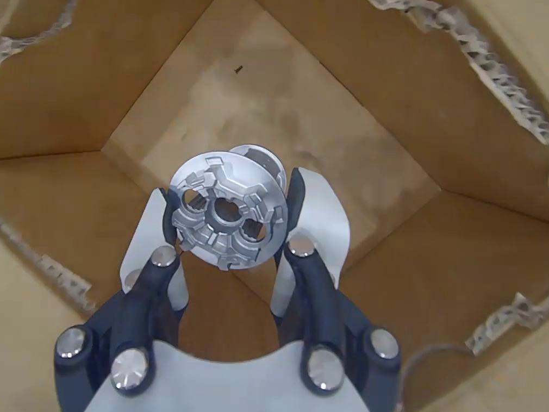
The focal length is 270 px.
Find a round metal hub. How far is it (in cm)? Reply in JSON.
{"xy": [229, 219], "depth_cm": 11.9}
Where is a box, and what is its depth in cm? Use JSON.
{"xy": [101, 39], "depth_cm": 18.2}
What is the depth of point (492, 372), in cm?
12.6
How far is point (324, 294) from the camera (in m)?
0.072
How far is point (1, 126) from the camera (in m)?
0.163
